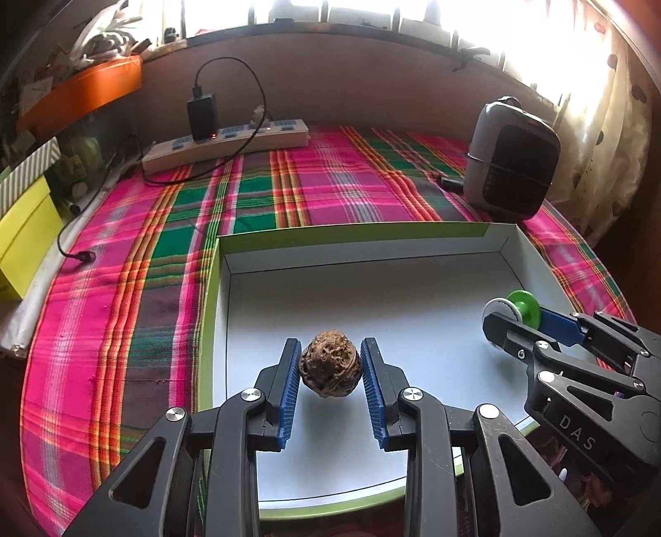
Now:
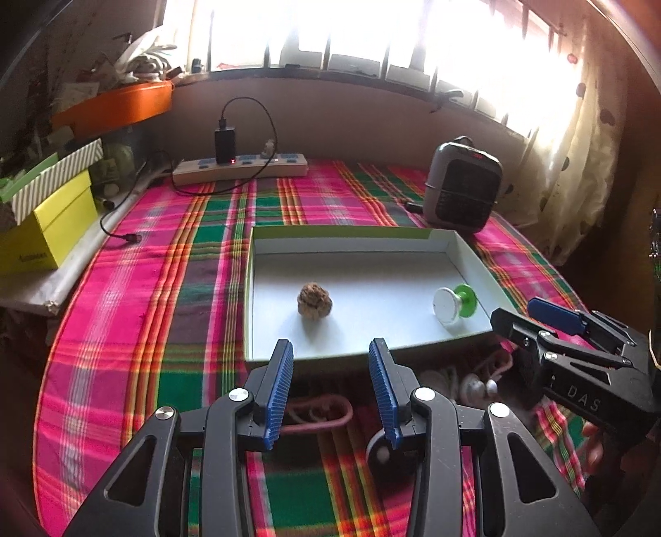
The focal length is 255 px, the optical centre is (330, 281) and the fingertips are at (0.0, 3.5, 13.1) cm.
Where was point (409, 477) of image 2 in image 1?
out of view
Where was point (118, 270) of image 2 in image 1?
[70, 304]
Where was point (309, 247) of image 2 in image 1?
[311, 258]
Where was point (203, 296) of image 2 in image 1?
[159, 352]
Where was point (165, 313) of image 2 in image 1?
[116, 377]
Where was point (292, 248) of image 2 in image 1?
[285, 263]
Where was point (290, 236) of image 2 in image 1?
[281, 245]
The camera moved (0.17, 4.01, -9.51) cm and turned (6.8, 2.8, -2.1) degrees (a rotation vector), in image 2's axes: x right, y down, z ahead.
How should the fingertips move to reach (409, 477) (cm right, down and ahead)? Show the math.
In image 1: out of view, so can't triangulate
Depth ~ 12.3 cm
Right of the camera ~ 5.1 cm
Down from the camera ~ 12.7 cm
Offset = (right, down, depth) - fingertips = (5.1, 12.7, 12.3) - (0.0, 3.5, 13.1) = (5.1, 9.2, -0.8) cm
Would closing now pinch that exact spot? no
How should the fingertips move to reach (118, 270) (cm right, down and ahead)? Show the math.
In image 1: (70, 304)
Lens distortion: too large to triangulate
Depth ~ 21.6 cm
Right of the camera ~ -24.1 cm
Down from the camera ~ -1.2 cm
Offset = (right, down, depth) - fingertips = (-24.1, -1.2, 21.6) - (0.0, 3.5, 13.1) = (-24.1, -4.7, 8.5) cm
Would closing now pinch that exact spot? no
